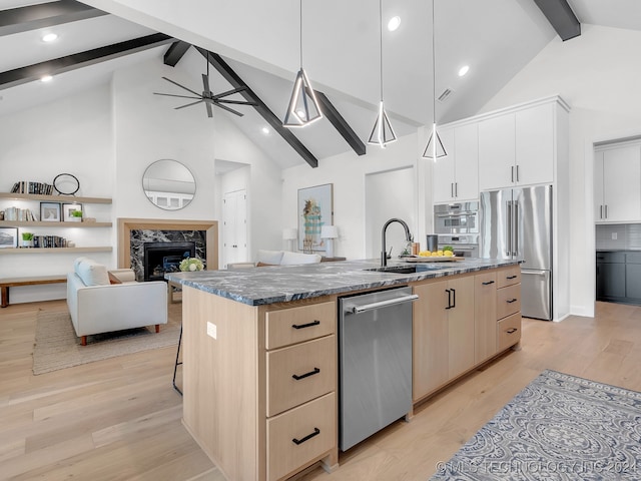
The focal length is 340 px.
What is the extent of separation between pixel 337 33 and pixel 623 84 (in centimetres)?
366

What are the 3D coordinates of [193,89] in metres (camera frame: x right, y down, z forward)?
(-2.70, -3.21, 7.29)

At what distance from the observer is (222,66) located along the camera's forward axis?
6.25 metres

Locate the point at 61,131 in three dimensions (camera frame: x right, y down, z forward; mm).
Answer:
(-4592, -1927, 6074)

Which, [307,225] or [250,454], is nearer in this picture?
[250,454]

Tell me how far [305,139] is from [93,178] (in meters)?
4.20

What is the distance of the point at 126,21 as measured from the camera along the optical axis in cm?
454

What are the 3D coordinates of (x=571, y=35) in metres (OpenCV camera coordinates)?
(3.33, -2.72, 4.54)

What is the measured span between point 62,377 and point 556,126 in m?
5.76

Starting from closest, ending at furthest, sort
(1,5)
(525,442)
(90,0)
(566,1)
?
(525,442) < (90,0) < (1,5) < (566,1)

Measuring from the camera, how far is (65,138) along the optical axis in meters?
6.11

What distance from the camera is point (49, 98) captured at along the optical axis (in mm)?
5832

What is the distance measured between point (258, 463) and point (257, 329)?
0.52m

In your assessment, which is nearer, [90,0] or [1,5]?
[90,0]

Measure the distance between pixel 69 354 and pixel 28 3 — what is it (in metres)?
3.28

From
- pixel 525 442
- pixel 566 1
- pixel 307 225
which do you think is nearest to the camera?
pixel 525 442

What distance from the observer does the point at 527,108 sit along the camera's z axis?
4445 mm

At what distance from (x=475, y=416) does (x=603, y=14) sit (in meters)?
4.97

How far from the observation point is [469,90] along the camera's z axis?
4.99m

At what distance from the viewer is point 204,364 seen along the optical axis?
1.70 m

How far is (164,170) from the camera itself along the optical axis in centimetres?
661

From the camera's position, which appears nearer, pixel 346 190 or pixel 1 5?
pixel 1 5

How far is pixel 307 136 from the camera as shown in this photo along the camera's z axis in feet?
24.1
